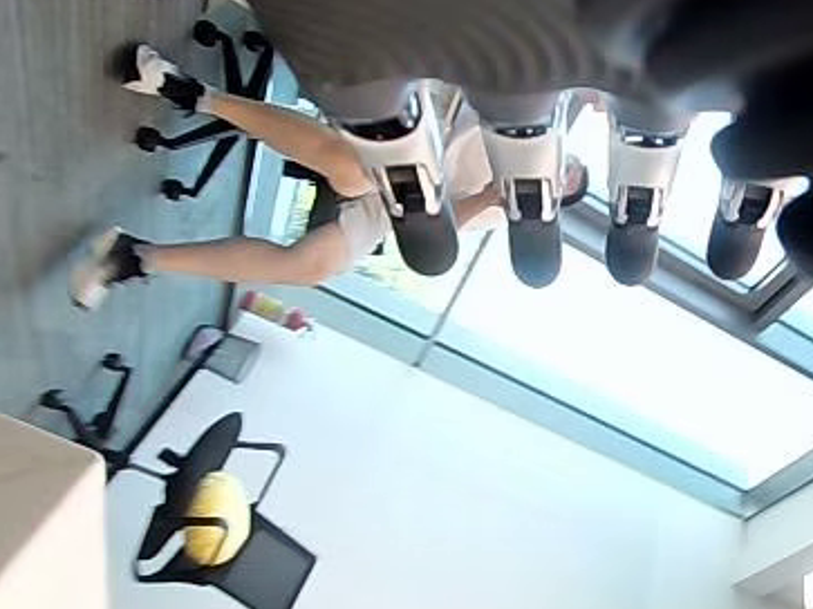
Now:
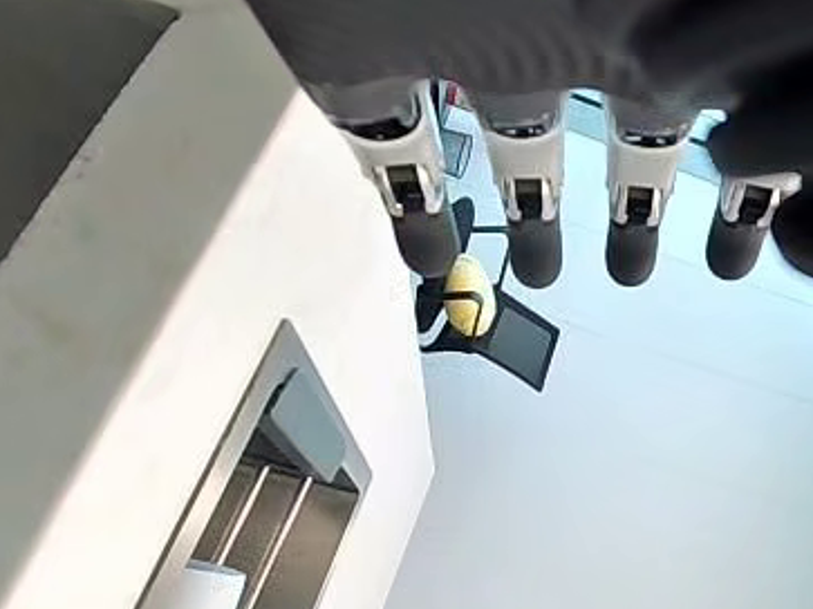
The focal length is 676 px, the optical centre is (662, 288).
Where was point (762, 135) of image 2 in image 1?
on the gripper
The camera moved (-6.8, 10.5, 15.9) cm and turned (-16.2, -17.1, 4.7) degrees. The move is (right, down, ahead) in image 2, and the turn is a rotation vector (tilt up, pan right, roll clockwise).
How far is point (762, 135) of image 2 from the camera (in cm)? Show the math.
Same point in image 1: it moves with the camera, so can't triangulate
Estimated depth ≈ 7.3 cm
